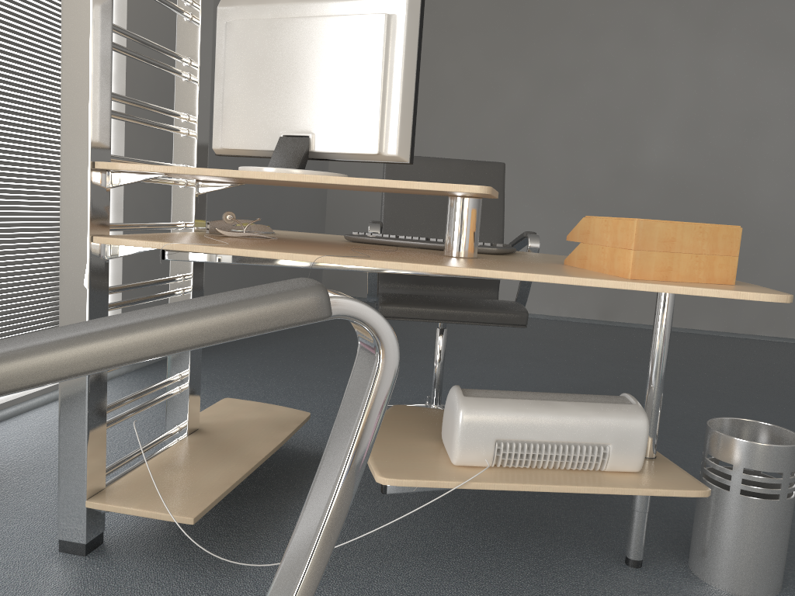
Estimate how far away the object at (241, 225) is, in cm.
181.1
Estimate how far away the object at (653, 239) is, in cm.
147.7
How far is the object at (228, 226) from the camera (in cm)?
189.9
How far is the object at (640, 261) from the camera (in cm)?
148.4
